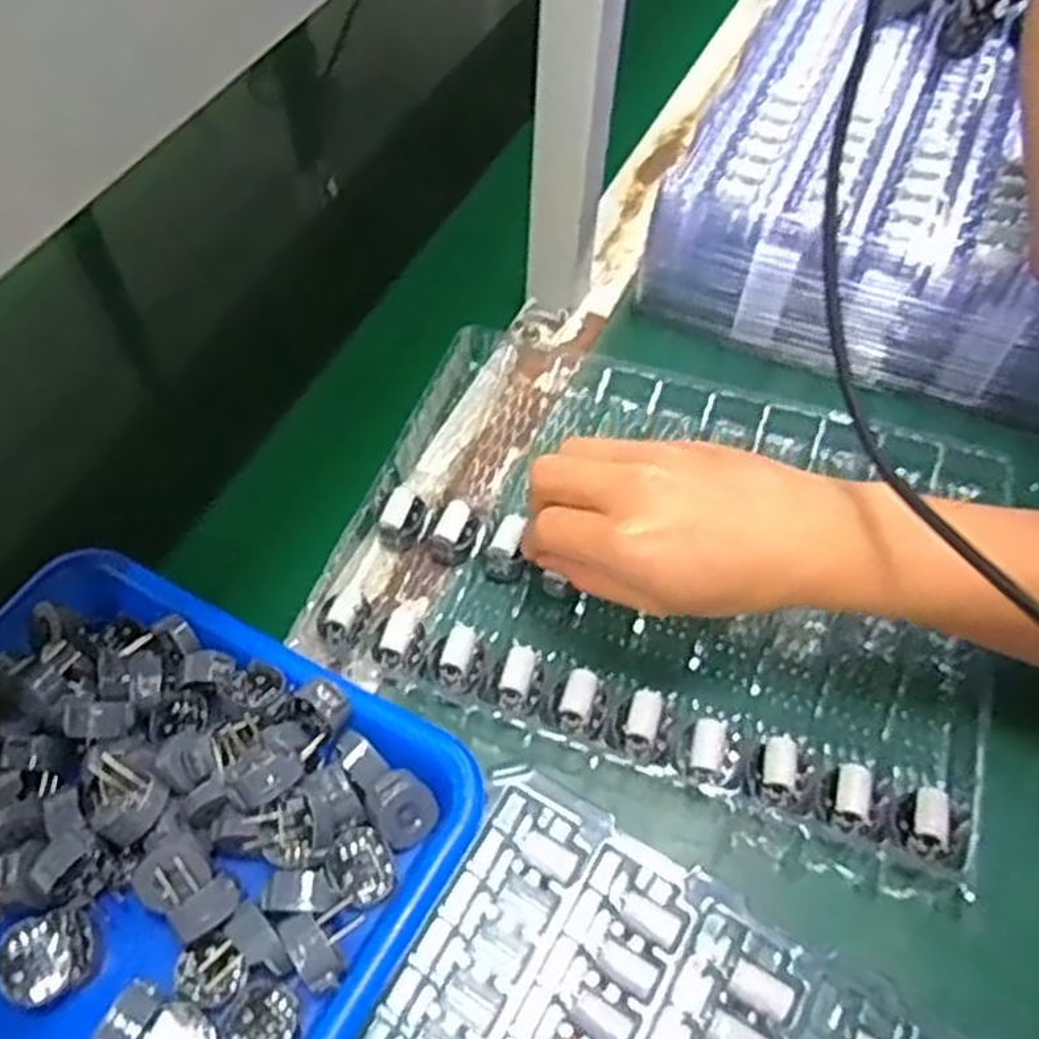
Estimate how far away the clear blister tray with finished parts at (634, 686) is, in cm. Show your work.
Edge pixels: (342, 532), (984, 773)
True size ≈ 32.8 cm
Size in pixels = √((984 - 342)² + (773 - 532)²) = 686 px
Focal length ≈ 890 px
Depth = focal length × true size / size in pixels = 890 × 32.8 / 686 = 42.6 cm
